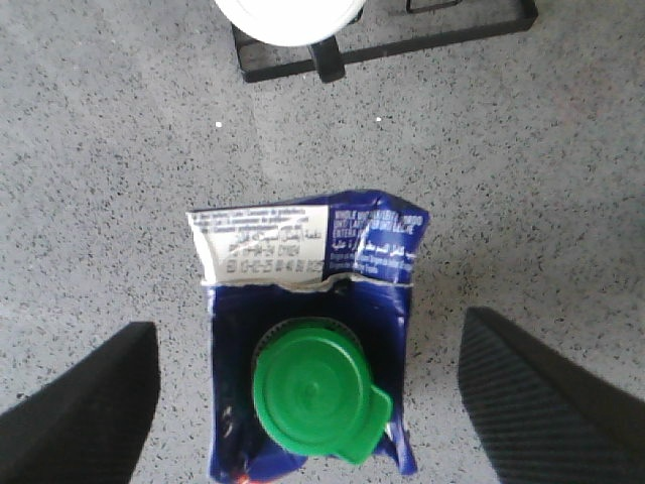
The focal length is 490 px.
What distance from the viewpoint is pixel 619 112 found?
375 millimetres

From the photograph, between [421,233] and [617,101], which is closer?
[421,233]

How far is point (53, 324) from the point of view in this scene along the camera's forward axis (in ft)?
1.096

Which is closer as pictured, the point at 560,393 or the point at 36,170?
the point at 560,393

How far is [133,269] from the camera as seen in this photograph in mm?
344

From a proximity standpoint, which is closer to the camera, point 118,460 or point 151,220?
point 118,460

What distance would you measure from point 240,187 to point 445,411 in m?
0.206

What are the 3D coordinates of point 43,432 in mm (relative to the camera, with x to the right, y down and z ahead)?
(-38, 29, 67)

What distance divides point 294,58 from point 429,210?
6.06 inches

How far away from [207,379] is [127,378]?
0.249m

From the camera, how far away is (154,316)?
0.335m

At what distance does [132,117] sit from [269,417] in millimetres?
307

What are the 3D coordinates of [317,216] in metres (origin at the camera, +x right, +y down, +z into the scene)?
(-0.002, -0.001, 0.148)

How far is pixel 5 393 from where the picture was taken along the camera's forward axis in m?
0.322

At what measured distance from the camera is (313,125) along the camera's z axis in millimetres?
374

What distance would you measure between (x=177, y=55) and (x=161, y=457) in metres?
0.289

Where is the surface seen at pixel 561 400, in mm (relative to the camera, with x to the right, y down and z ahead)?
(35, 27, 73)

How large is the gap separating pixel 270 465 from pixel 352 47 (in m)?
0.322

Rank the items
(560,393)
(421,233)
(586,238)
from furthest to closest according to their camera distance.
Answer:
(586,238) > (421,233) > (560,393)

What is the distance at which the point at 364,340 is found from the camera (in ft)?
0.474

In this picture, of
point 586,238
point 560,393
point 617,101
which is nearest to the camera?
point 560,393

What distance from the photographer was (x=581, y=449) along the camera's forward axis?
0.228ft

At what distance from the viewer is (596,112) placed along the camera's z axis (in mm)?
375
